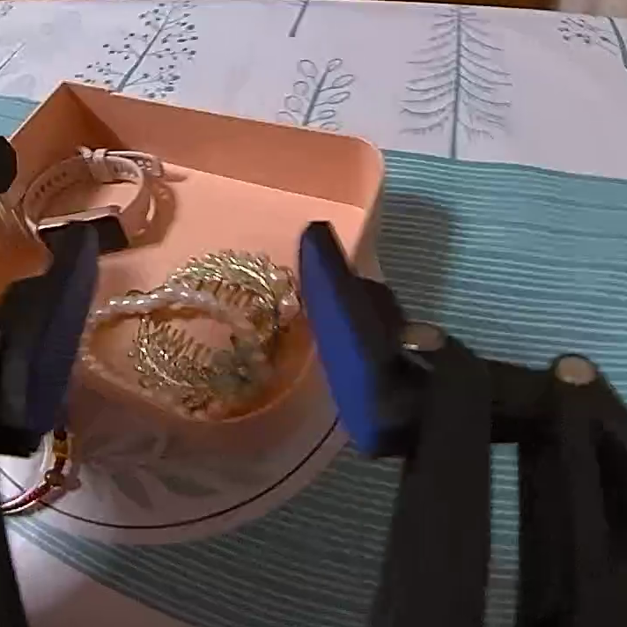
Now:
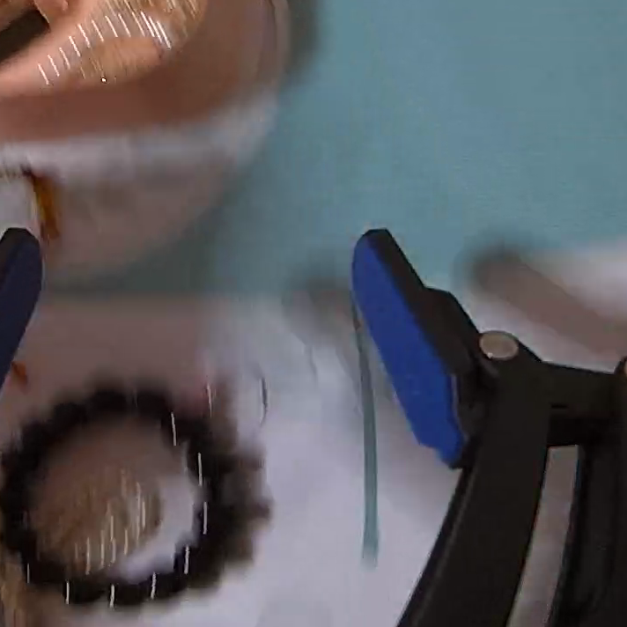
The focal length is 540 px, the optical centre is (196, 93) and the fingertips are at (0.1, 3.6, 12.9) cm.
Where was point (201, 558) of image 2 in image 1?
out of view
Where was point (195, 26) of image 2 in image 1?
[283, 378]
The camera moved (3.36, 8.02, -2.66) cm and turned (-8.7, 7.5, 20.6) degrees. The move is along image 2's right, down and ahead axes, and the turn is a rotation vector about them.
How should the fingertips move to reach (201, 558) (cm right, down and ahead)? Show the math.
Match in image 1: out of view, so can't triangulate
Estimated depth ≈ 11.8 cm
Right of the camera ≈ 0.1 cm
Down from the camera ≈ 14.1 cm
Offset = (right, down, depth) - fingertips = (0.1, 14.1, 11.8) - (0.1, 3.6, 12.9) = (0.0, 10.5, -1.1) cm
Is that point where the fingertips would close? no
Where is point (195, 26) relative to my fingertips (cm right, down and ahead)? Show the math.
Match in image 1: (283, 378)
Lens distortion: too large to triangulate
Estimated depth ≈ 18.7 cm
Right of the camera = (x - centre x) × depth / focal length = (195 - 196) × 18.7 / 540 = 0.0 cm
Down from the camera = (y - centre y) × depth / focal length = (26 - 93) × 18.7 / 540 = -2.3 cm
Offset = (right, down, depth) - fingertips = (0.0, -2.3, 18.7) - (0.1, 3.6, 12.9) = (-0.1, -5.9, 5.8) cm
Is that point where the fingertips would close? no
